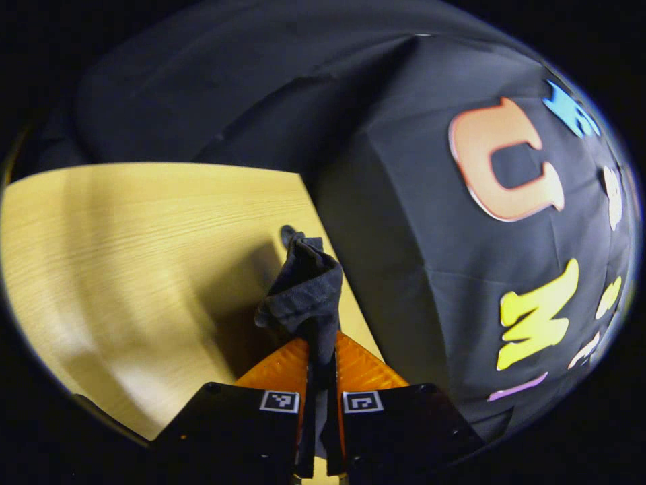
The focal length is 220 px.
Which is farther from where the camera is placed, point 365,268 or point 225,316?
point 365,268

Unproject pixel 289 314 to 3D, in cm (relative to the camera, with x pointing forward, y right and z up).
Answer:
(12.0, -2.0, -4.9)

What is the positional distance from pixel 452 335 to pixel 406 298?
0.551 ft

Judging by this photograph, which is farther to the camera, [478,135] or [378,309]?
[378,309]

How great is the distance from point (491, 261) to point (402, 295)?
21.5 cm

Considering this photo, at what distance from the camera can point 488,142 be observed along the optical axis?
0.296m

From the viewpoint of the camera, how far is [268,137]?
18.06 inches

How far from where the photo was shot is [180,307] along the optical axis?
149mm

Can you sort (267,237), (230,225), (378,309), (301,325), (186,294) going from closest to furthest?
(301,325)
(186,294)
(230,225)
(267,237)
(378,309)

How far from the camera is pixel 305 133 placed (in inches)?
16.93

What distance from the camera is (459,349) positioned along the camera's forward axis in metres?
0.392

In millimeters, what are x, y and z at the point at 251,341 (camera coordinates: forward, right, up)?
(197, -77, -119)

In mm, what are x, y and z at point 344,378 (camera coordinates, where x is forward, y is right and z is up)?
(77, 9, -68)

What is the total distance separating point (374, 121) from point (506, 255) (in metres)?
0.415

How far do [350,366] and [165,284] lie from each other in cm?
16.0

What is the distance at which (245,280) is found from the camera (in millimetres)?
230

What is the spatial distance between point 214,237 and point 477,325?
0.548 metres

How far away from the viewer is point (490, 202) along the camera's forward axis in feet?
1.070

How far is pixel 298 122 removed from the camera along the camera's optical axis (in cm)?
42.3

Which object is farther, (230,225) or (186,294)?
(230,225)

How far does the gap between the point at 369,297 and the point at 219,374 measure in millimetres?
386

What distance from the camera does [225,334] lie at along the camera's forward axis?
6.91 inches

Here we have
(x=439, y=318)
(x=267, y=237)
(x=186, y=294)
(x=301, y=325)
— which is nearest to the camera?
(x=301, y=325)
